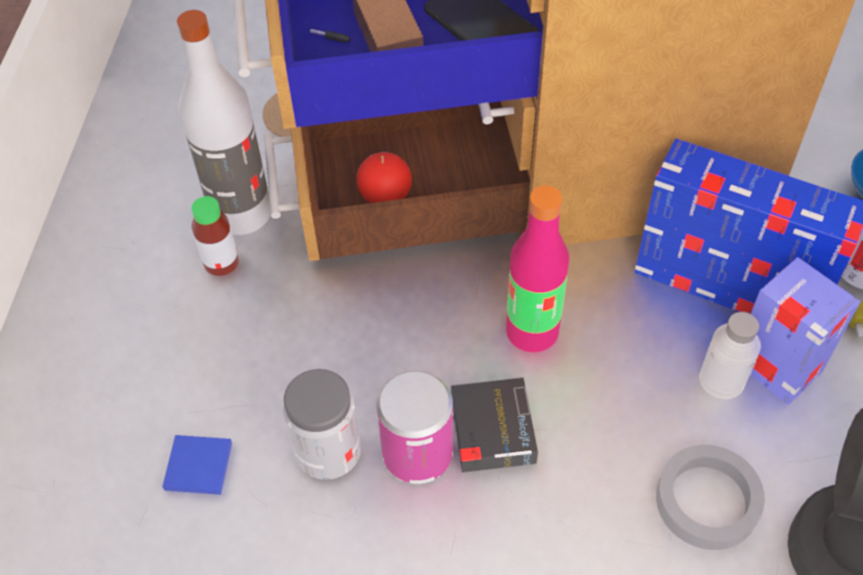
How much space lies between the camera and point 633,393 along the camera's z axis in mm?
1169

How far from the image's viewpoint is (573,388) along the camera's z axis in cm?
117.3

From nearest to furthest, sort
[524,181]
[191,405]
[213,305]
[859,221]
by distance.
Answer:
[859,221] < [191,405] < [213,305] < [524,181]

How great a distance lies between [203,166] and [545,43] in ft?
1.382

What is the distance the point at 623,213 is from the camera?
125.5cm

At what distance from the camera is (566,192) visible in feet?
3.962

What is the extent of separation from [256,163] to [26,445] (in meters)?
0.396

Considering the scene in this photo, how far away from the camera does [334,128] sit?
1361 millimetres

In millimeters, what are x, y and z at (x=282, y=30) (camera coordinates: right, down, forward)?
(-145, -250, 1053)

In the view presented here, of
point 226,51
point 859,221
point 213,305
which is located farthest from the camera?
point 226,51

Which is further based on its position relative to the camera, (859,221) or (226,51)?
(226,51)

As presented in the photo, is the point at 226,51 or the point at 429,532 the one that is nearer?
the point at 429,532

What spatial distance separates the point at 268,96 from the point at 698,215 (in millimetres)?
610

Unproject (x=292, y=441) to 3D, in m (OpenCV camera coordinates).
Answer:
(-0.138, 0.153, 1.074)

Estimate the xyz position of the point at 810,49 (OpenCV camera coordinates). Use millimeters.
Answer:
(380, -239, 1085)

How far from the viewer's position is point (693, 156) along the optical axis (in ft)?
3.722

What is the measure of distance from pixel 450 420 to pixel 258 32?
2.369 ft

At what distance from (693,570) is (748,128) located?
1.541 ft

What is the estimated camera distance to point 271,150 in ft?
4.251

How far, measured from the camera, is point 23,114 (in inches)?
49.20

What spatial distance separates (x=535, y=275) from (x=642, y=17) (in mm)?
269

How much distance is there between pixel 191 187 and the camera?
135.1 centimetres
